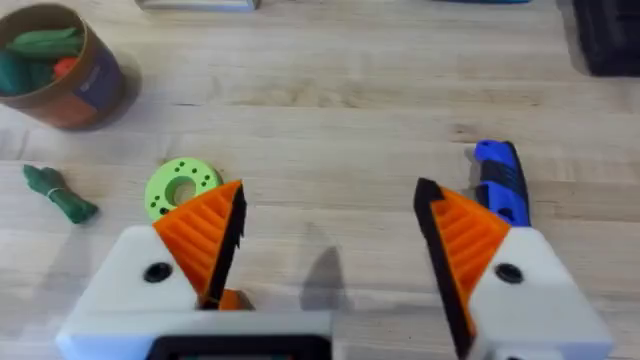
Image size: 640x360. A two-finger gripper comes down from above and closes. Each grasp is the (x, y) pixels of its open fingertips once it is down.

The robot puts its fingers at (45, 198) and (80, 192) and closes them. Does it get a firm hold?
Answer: No

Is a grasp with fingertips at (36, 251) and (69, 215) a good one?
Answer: No

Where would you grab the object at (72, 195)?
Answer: [[49, 209], [76, 182]]

